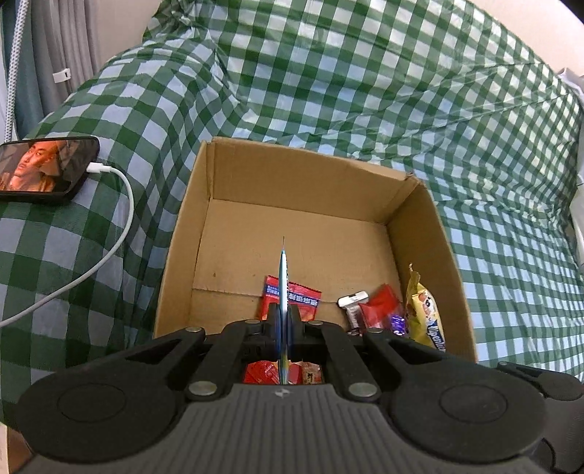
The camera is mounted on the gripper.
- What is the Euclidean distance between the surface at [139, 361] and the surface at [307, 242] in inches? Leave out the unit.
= 11.4
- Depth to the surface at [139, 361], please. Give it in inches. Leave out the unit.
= 2.7
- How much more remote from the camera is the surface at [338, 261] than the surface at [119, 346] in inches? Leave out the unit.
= 4.9
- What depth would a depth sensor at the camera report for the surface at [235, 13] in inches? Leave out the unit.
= 14.8
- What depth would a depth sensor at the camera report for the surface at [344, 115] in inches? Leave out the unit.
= 20.4
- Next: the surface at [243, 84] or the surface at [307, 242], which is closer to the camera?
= surface at [307, 242]
